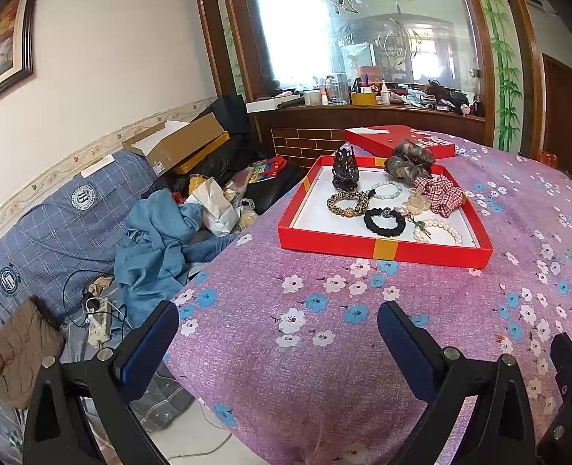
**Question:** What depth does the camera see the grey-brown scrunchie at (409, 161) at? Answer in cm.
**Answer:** 35.5 cm

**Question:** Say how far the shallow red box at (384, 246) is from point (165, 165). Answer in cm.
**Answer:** 96.2 cm

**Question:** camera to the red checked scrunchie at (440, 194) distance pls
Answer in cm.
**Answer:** 29.4 cm

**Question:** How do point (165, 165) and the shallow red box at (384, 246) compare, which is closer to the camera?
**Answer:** the shallow red box at (384, 246)

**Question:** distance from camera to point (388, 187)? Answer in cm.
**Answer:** 37.0 cm

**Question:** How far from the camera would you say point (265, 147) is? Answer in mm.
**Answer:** 1320 mm

